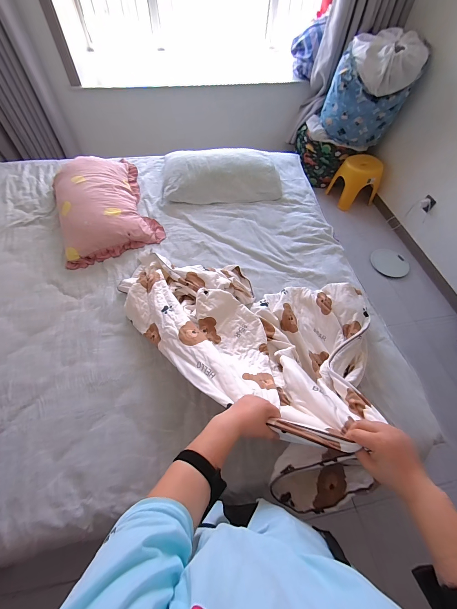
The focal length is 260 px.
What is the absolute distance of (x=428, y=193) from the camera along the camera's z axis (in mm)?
1941

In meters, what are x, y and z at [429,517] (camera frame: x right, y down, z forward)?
(0.273, 0.290, 0.356)

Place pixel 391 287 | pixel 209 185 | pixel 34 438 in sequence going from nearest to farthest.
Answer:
pixel 34 438 < pixel 209 185 < pixel 391 287

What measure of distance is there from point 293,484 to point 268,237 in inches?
41.29

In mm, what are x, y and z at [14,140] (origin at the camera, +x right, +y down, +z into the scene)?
(-1678, -1291, 2056)

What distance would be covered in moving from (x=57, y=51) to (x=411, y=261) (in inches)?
115.67

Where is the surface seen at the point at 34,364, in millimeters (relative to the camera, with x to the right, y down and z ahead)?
(-699, 215, 943)

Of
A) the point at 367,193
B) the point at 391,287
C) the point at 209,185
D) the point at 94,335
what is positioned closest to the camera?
the point at 94,335

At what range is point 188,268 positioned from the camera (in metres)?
1.078

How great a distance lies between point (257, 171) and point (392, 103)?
1.307 metres

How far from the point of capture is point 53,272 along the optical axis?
116.4 cm

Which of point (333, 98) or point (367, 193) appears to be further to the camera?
point (367, 193)

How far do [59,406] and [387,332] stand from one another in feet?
4.162

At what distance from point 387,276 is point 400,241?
0.466 m

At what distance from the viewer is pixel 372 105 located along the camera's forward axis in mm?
1864

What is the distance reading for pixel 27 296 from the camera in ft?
3.557

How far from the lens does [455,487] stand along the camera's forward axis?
4.495 ft

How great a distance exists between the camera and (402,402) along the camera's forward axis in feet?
3.037

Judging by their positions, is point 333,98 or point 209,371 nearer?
point 209,371

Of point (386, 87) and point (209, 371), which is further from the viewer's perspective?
point (386, 87)

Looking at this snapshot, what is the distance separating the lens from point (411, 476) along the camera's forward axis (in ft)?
1.255

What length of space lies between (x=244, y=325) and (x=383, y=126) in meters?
2.189

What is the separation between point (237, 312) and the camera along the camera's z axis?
0.922 m
